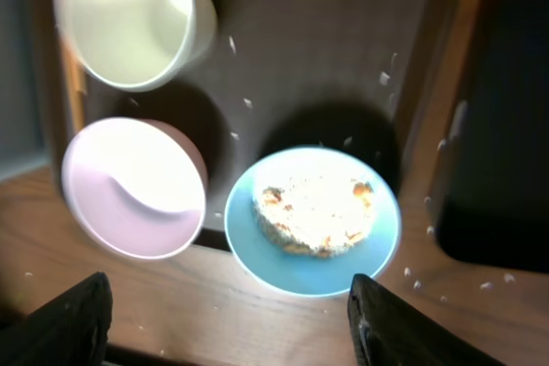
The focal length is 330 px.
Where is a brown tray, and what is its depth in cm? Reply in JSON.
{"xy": [328, 67], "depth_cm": 23.5}
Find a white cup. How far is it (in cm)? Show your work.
Pixel: (134, 39)
Edges: (69, 45), (209, 45)
Span in pixels = 209 - 69 = 140 px
True span ~ 9.6 cm
Distance from the camera = focal length * true span / span in pixels = 330 * 9.6 / 140 = 22.6 cm
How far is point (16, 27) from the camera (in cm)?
26.3
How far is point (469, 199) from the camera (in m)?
0.244
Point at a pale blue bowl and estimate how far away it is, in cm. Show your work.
Pixel: (306, 276)
Edges: (225, 222), (400, 222)
Span in pixels = 400 - 225 = 175 px
True span ~ 12.4 cm
Distance from the camera = focal length * true span / span in pixels = 330 * 12.4 / 175 = 23.4 cm
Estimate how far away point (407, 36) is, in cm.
21.6
